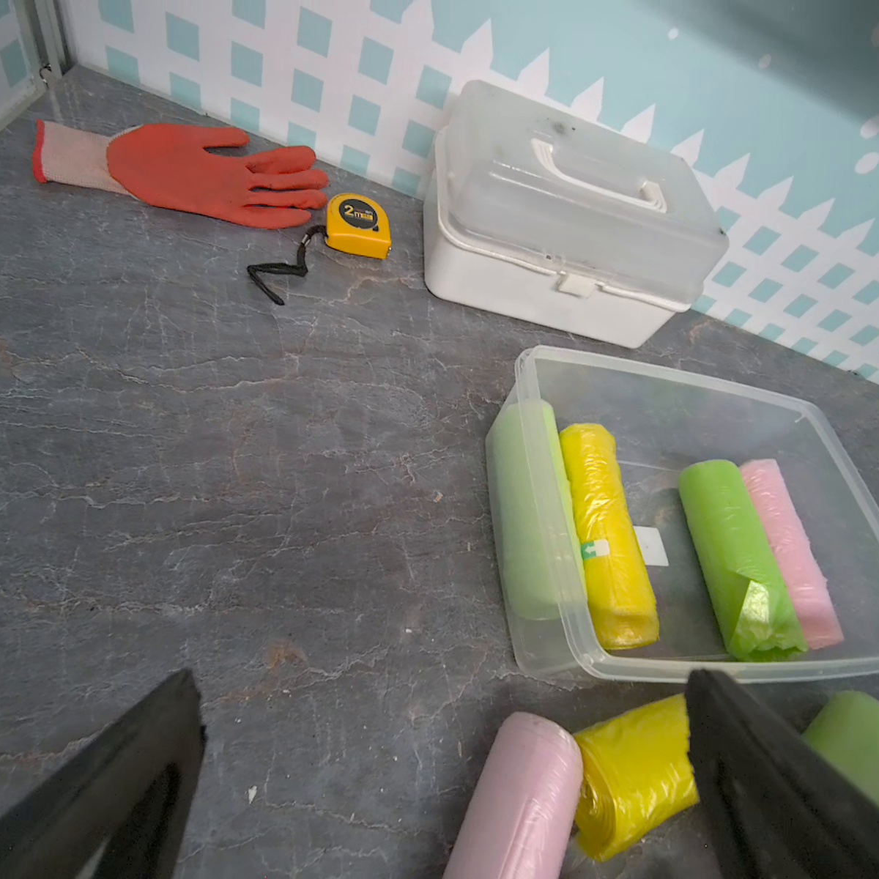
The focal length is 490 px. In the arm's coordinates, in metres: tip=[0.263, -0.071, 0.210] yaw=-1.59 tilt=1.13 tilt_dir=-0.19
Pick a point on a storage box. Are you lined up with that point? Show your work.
Storage box: at (570, 224)
Where the gripper would land, going straight down: (306, 770)
Error right in the image ≈ 0.148 m
Error up in the image ≈ 0.351 m
Image right, in the arm's axes = (cos(yaw), sin(yaw)) = (cos(-1.59), sin(-1.59)) = (-0.019, -1.000)
Image up, in the arm's axes = (-sin(yaw), cos(yaw)) = (1.000, -0.019)
Move = error right × image right + error up × image up = 0.148 × (-0.019, -1.000) + 0.351 × (1.000, -0.019) = (0.348, -0.155) m
Goal = tip + move = (0.263, -0.071) + (0.348, -0.155) = (0.611, -0.226) m
Length of the move = √(0.348² + (-0.155)²) = 0.381 m
Lined up (within 0.02 m)? 0.381 ≥ 0.02, so no
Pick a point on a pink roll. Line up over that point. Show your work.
Pink roll: at (512, 844)
Where the gripper would land, going straight down: (306, 770)
Error right in the image ≈ 0.093 m
Error up in the image ≈ -0.028 m
Image right, in the arm's axes = (cos(yaw), sin(yaw)) = (cos(-1.59), sin(-1.59)) = (-0.019, -1.000)
Image up, in the arm's axes = (-sin(yaw), cos(yaw)) = (1.000, -0.019)
Move = error right × image right + error up × image up = 0.093 × (-0.019, -1.000) + (-0.028) × (1.000, -0.019) = (-0.030, -0.092) m
Goal = tip + move = (0.263, -0.071) + (-0.030, -0.092) = (0.233, -0.163) m
Length of the move = √((-0.030)² + (-0.092)²) = 0.097 m
Lined up before the move (within 0.02 m)? 0.097 ≥ 0.02, so no
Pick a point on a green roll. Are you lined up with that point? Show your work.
Green roll: at (756, 617)
Where the gripper would land, going straight down: (306, 770)
Error right in the image ≈ 0.292 m
Error up in the image ≈ 0.086 m
Image right, in the arm's axes = (cos(yaw), sin(yaw)) = (cos(-1.59), sin(-1.59)) = (-0.019, -1.000)
Image up, in the arm's axes = (-sin(yaw), cos(yaw)) = (1.000, -0.019)
Move = error right × image right + error up × image up = 0.292 × (-0.019, -1.000) + 0.086 × (1.000, -0.019) = (0.080, -0.294) m
Goal = tip + move = (0.263, -0.071) + (0.080, -0.294) = (0.343, -0.365) m
Length of the move = √(0.080² + (-0.294)²) = 0.305 m
Lined up (within 0.02 m)? 0.305 ≥ 0.02, so no
